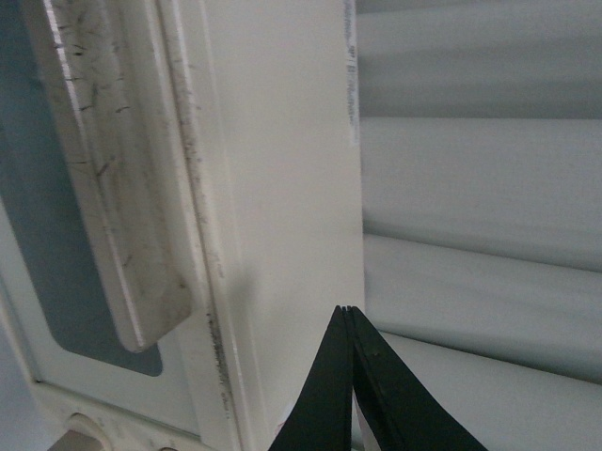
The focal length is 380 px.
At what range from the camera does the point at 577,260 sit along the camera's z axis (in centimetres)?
26.4

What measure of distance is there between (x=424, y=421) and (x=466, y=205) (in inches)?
9.62

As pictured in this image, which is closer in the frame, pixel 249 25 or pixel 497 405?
pixel 249 25

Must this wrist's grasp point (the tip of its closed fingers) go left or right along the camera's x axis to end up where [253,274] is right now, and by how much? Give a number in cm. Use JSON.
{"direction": "left", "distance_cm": 2.9}

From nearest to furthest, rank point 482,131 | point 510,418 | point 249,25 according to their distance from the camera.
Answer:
point 249,25 → point 482,131 → point 510,418

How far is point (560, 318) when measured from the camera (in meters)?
0.279

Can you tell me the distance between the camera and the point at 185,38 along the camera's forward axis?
0.116 meters

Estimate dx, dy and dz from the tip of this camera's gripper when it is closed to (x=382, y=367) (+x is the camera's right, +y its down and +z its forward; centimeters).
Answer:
(0.8, 0.5, -2.6)

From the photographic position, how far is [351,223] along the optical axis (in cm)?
29.6

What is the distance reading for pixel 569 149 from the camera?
23.8cm

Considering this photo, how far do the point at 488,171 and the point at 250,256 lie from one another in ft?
0.629

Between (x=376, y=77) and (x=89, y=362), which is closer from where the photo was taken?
(x=89, y=362)

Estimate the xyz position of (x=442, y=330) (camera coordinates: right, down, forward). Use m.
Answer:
(0.126, 0.090, 0.336)

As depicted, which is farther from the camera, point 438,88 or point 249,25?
point 438,88

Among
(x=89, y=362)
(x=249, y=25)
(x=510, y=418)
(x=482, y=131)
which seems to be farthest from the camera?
(x=510, y=418)

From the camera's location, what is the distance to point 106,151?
0.365 feet

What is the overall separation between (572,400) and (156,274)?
0.326 meters

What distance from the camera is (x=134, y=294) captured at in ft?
0.406

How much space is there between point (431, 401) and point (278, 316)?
12.7cm

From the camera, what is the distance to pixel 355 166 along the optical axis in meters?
0.293

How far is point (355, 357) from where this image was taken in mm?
80

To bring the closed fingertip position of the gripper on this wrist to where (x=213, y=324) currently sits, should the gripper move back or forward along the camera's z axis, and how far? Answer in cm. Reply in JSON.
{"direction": "forward", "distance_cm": 5.1}

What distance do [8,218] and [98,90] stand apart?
0.140m

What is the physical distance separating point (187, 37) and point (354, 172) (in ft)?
0.639

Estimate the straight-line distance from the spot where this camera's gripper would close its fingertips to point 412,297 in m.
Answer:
0.254

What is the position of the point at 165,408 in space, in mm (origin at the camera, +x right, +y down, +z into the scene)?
(-70, 91, 190)

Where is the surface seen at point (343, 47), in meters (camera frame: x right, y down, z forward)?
(0.028, -0.124, 0.252)
